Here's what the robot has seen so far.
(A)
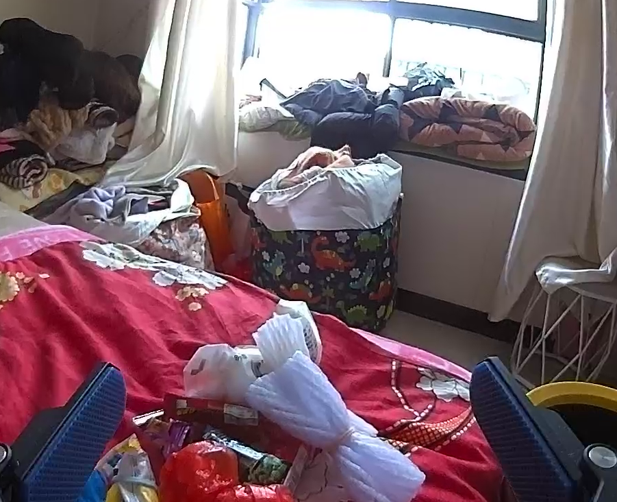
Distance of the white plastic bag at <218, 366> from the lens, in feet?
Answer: 1.0 ft
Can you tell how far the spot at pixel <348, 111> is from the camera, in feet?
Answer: 5.5 ft
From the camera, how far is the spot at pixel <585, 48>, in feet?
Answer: 3.5 ft
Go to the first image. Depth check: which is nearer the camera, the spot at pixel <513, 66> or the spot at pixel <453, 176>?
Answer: The spot at pixel <453, 176>
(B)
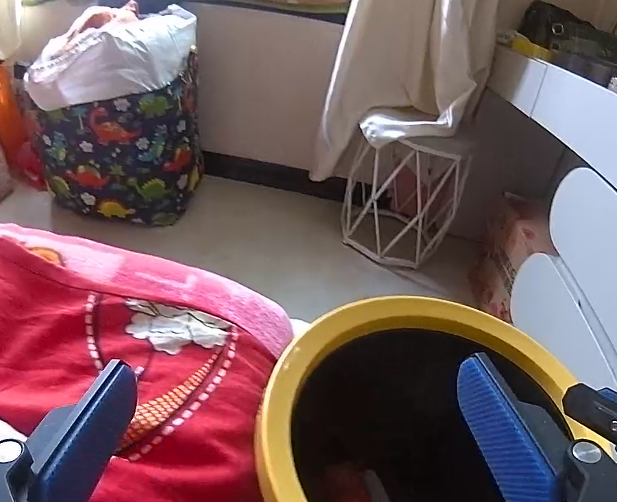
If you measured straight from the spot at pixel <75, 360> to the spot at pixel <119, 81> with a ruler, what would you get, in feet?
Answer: 2.9 ft
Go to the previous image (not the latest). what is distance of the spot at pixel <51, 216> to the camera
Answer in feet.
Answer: 4.7 ft
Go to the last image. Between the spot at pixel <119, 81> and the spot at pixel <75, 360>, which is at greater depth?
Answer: The spot at pixel <119, 81>
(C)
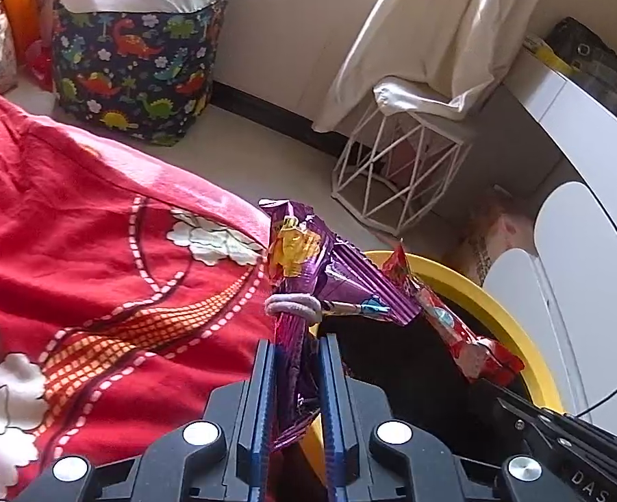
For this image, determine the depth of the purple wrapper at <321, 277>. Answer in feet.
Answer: 0.4 ft
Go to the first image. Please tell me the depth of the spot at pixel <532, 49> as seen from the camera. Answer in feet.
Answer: 6.0 ft
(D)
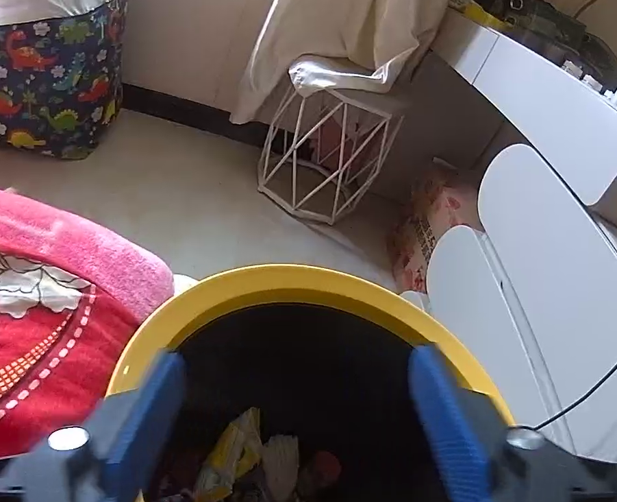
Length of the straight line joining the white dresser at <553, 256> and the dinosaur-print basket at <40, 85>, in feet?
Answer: 3.8 ft
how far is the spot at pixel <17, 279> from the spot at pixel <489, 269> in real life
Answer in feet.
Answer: 2.2 ft
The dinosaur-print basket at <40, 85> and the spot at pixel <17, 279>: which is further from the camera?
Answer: The dinosaur-print basket at <40, 85>
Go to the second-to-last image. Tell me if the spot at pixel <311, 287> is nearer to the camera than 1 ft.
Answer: Yes
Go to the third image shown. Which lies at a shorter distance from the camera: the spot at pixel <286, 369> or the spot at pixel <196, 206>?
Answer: The spot at pixel <286, 369>
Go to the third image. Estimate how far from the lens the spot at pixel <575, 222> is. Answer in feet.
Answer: 2.3 ft
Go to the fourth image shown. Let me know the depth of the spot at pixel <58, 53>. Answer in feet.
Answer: 2.7 ft
